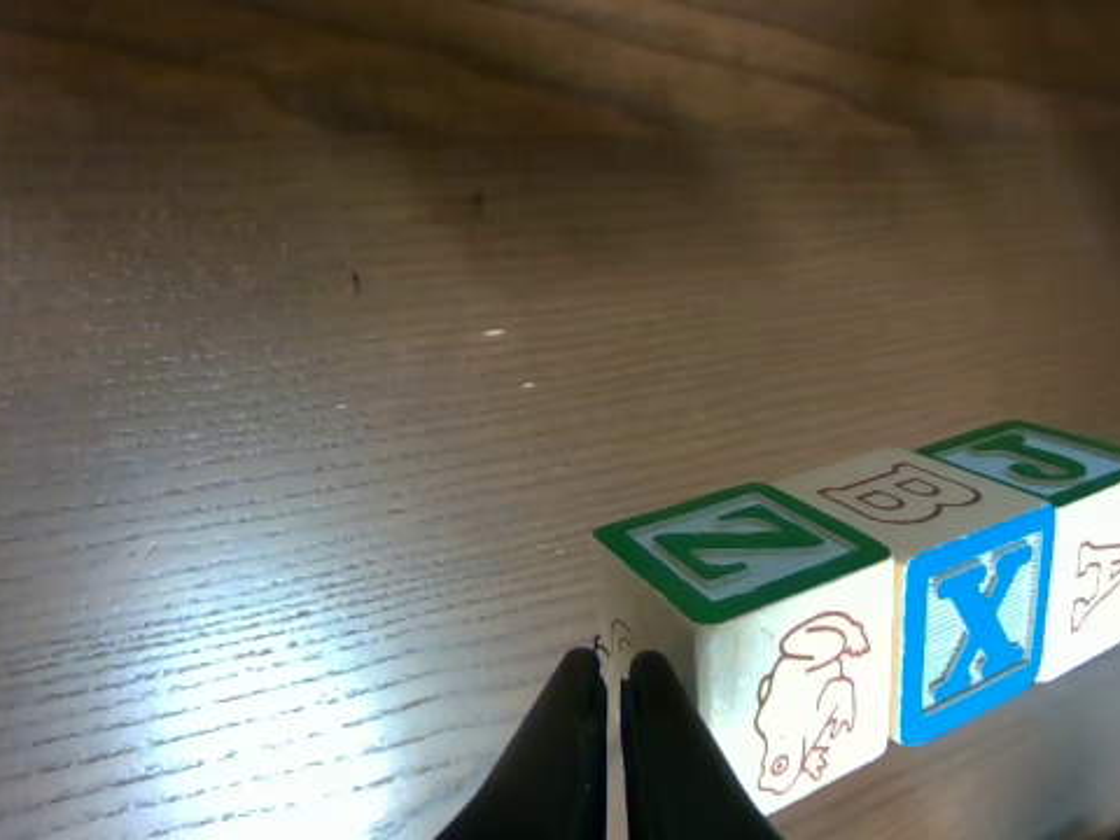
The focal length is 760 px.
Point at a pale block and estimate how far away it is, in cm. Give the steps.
Position in the image: (962, 526)
Opposite edges: (892, 452), (1007, 702)
Size in the image = sqrt((1007 - 892)**2 + (702 - 452)**2) = 275 px
True size ~ 4.0 cm
Depth = focal length * true size / size in the image = 760 * 4.0 / 275 = 11.1 cm
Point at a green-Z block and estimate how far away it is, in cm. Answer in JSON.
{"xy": [733, 549], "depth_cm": 9.9}
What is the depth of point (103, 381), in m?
0.17
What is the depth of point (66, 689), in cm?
17.4
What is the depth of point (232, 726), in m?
0.19
